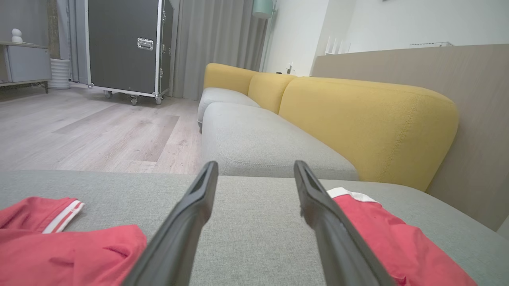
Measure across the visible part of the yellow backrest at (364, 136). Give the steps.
Real span ≈ 41.5 cm
Edge pixels: (358, 174), (374, 82)
Apparent span = √((374 − 358)² + (174 − 82)²) = 93 px
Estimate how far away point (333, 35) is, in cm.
174.6
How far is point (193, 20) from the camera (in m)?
2.986
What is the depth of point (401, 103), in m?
0.685
